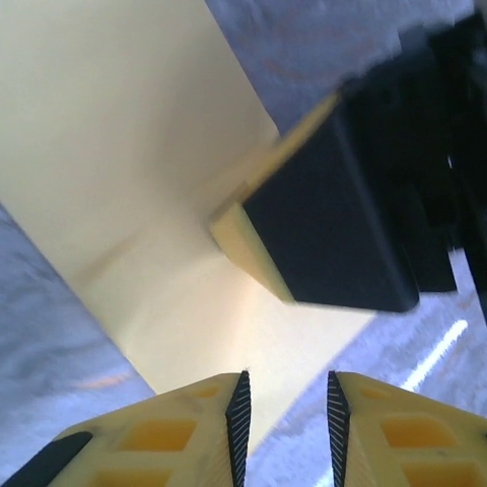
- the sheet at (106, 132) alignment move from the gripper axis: left by 60 millimeters / up by 49 millimeters
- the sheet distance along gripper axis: 63 millimeters
